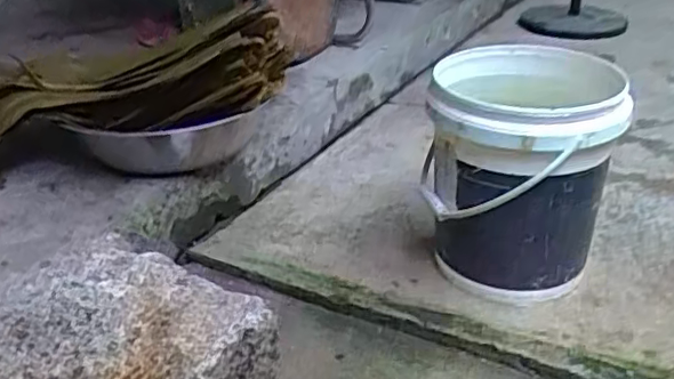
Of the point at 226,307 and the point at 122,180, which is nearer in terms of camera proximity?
the point at 226,307

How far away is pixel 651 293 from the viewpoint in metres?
1.12

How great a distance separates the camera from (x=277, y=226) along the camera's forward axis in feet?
4.30

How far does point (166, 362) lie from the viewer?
0.70 m

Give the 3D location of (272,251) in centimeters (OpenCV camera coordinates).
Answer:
(-11.9, 11.4, 125.7)

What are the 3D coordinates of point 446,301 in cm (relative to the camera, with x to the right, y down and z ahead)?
(17.6, 18.1, 110.2)

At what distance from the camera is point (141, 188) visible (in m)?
1.15

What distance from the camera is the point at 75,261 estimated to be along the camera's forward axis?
2.718ft

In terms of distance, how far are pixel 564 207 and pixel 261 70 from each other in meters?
0.51

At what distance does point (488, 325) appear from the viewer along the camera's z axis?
1.05 m

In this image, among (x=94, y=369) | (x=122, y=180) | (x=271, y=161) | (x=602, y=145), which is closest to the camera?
(x=94, y=369)

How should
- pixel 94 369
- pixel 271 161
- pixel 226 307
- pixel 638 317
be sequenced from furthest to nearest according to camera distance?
pixel 271 161 > pixel 638 317 > pixel 226 307 > pixel 94 369

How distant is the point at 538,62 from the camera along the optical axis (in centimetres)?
118.4

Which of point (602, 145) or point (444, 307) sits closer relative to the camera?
point (602, 145)

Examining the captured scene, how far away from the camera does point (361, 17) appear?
6.703ft

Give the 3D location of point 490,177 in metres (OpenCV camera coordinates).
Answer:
(0.227, -0.018, 1.009)

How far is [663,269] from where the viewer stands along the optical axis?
1181mm

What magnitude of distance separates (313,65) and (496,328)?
0.77 m

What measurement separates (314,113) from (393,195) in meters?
0.26

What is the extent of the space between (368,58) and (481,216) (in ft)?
2.56

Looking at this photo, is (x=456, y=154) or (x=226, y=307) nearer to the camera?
(x=226, y=307)

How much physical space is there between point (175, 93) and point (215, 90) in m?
0.11

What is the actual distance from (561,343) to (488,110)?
0.37 m
